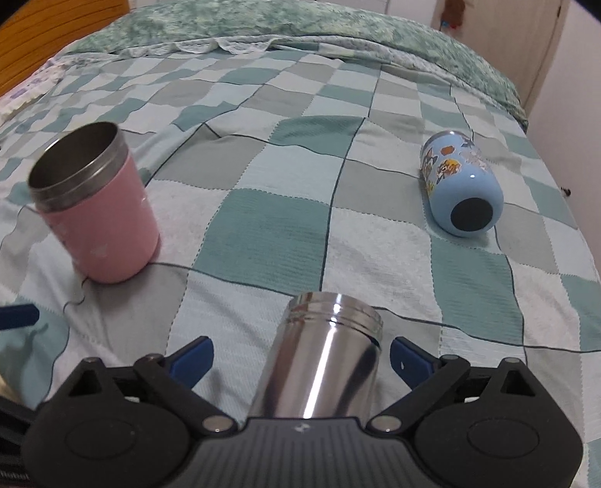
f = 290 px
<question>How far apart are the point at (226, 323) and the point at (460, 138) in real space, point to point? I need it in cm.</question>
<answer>Approximately 30cm.</answer>
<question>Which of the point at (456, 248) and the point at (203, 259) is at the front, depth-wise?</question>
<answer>The point at (203, 259) is closer to the camera.</answer>
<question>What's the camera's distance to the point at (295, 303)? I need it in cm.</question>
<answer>About 16cm.</answer>
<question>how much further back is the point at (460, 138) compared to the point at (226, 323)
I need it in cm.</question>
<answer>Around 8cm, I think.</answer>
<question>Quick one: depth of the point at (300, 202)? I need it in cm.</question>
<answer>Maybe 27cm.</answer>
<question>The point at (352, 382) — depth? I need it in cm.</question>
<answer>It's 11cm away.</answer>
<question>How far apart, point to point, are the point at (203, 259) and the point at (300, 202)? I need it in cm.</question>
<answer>The distance is about 11cm.</answer>
